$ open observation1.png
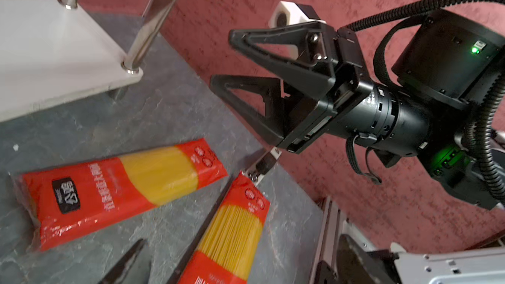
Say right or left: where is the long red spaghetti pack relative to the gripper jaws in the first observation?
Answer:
left
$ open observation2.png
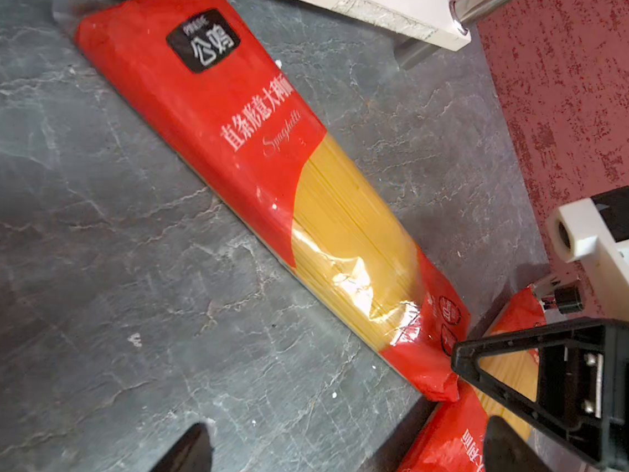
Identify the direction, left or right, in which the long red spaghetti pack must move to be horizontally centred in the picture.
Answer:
right
